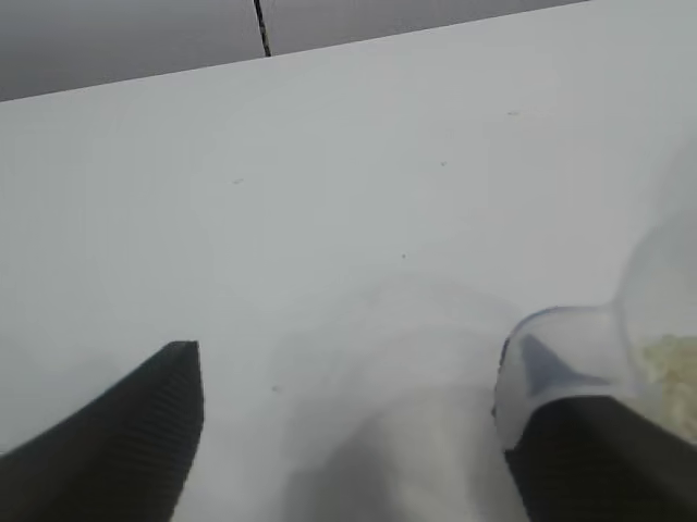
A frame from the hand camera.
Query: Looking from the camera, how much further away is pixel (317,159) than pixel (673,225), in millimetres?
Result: Approx. 56 mm.
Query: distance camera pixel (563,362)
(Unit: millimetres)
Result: Approx. 191 mm.
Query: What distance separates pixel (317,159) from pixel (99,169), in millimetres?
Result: Approx. 115 mm.
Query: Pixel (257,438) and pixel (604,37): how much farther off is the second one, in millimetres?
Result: Approx. 155 mm.
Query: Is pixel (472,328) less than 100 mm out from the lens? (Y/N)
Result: N.
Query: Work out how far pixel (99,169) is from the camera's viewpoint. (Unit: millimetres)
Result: Approx. 295 mm.
